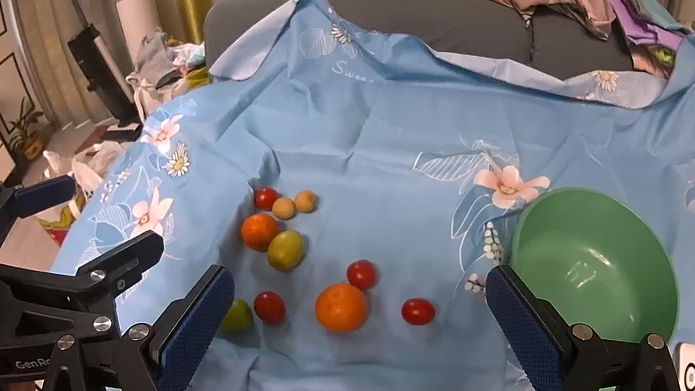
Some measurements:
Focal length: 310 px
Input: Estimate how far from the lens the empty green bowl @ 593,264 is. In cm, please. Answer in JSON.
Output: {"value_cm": 26.8}
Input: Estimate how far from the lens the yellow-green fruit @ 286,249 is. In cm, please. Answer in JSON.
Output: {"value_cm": 29.3}
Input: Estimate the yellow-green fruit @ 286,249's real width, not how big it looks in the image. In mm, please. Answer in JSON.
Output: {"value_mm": 37}
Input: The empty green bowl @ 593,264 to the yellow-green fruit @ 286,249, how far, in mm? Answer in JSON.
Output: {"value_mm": 345}
